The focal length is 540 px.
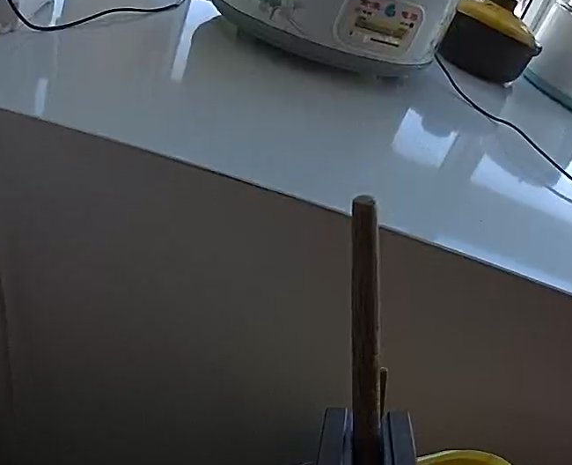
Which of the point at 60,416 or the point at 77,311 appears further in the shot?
the point at 60,416

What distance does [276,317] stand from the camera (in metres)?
0.368

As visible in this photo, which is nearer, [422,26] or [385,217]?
[385,217]

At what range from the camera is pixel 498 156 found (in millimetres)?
486

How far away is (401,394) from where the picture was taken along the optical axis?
0.395 meters

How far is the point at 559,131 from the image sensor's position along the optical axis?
2.095ft

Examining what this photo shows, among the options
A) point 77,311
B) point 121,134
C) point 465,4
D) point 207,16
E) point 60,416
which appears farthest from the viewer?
point 465,4

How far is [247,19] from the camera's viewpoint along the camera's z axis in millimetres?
477

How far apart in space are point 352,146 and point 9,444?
0.481 metres

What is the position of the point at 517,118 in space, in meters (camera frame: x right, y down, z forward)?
(0.275, -0.144, 0.609)

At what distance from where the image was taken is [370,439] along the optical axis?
106 mm

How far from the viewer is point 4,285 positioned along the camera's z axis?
38.8 centimetres

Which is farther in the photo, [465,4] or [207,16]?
[465,4]

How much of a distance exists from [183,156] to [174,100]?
74 mm

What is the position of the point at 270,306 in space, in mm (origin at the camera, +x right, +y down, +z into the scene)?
(-11, 49, 364)

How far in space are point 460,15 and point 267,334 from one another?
523mm

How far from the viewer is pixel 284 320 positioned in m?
0.369

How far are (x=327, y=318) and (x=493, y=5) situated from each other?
1.802ft

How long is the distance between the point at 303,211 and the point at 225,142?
0.071m

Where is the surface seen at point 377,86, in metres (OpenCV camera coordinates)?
(0.087, -0.144, 0.517)

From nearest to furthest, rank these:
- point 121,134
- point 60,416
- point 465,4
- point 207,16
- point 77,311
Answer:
point 121,134 → point 77,311 → point 60,416 → point 207,16 → point 465,4

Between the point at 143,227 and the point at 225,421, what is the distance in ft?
0.622

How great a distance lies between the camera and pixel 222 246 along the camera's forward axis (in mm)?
342
